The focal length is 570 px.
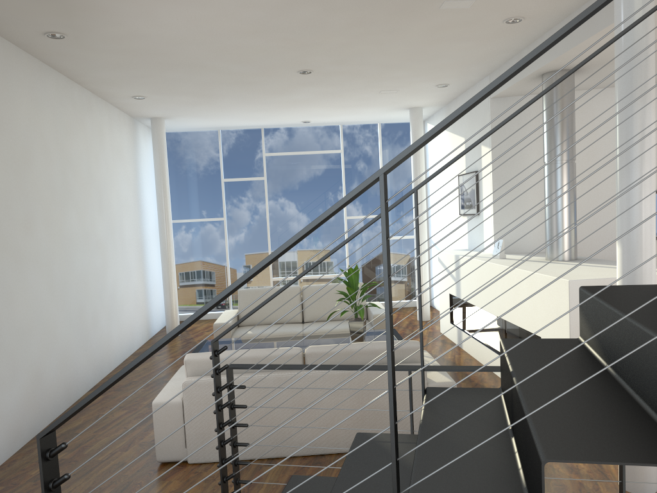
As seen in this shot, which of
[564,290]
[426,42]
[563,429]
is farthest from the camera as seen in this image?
[426,42]

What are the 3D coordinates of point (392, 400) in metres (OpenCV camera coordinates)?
(0.11, 0.25, 1.01)

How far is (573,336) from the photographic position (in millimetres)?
3098

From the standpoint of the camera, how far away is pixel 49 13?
303 centimetres

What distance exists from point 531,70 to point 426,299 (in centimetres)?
303

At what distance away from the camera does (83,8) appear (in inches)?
118

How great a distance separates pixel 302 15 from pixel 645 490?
2931 mm

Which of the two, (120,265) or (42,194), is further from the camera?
(120,265)

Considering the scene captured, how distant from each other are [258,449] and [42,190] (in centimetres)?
227

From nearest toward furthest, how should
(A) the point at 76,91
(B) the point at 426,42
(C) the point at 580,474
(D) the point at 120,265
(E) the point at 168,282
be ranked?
(C) the point at 580,474, (B) the point at 426,42, (A) the point at 76,91, (D) the point at 120,265, (E) the point at 168,282

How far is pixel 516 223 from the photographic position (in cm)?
500

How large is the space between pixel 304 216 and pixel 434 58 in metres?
3.41

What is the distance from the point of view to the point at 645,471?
2425 mm

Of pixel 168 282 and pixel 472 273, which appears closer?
pixel 472 273

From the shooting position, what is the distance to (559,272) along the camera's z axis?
3.44 metres

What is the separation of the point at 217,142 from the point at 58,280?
3.70 metres

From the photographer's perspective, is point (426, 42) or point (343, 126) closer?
point (426, 42)

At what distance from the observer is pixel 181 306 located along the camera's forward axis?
7372 millimetres

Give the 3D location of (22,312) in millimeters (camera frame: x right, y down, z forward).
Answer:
(-1842, 306, 3426)

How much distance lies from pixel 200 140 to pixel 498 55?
4.11m

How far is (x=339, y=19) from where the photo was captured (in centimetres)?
335

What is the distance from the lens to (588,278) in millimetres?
3089

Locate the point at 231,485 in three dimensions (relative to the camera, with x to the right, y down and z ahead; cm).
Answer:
(-46, 107, 271)
